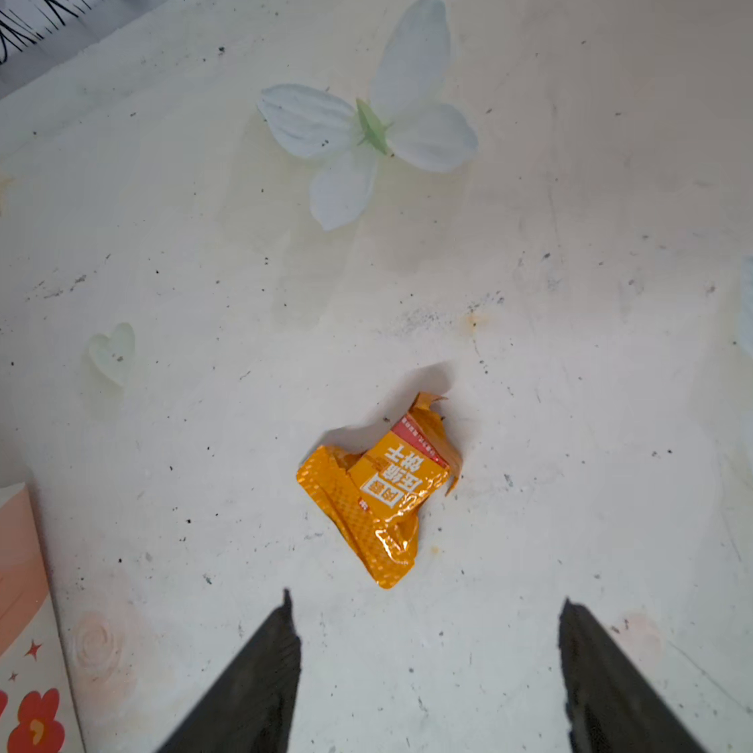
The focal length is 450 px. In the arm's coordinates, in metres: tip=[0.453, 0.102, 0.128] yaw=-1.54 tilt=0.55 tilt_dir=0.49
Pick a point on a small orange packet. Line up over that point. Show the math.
Small orange packet: at (380, 492)
Where the gripper would land: (491, 497)
Error right in the picture: about -0.046 m
Error up in the picture: about 0.004 m
Picture right, in the arm's axes = (cos(yaw), sin(yaw)) = (cos(-1.54), sin(-1.54)) = (0.031, -1.000)
Picture up, in the arm's axes = (-sin(yaw), cos(yaw)) = (1.000, 0.031)
Move = error right * picture right + error up * picture up = -0.046 * (0.031, -1.000) + 0.004 * (1.000, 0.031) = (0.003, 0.046) m
New position = tip + move = (0.453, 0.102) + (0.003, 0.046) = (0.456, 0.148) m
Distance to move = sqrt(0.003^2 + 0.046^2) = 0.046 m
Lined up already (within 0.02 m)? 0.046 >= 0.02, so no
